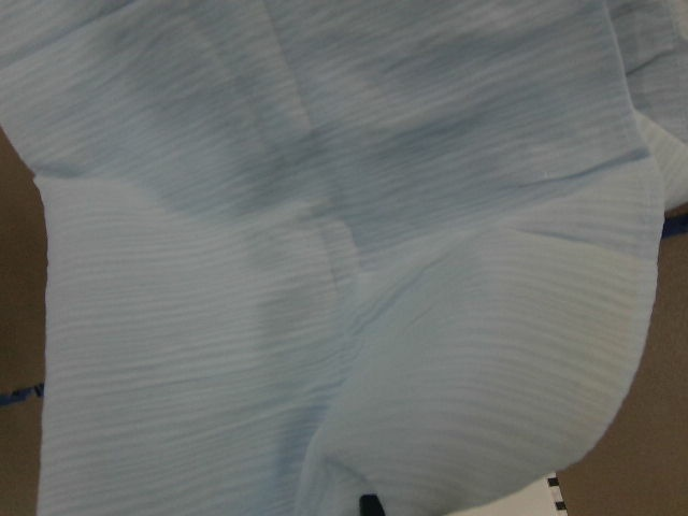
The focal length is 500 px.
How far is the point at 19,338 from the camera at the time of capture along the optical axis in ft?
1.140

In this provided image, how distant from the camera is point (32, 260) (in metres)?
0.339

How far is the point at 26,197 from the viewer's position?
32.8 centimetres

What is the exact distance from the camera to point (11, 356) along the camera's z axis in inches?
13.82
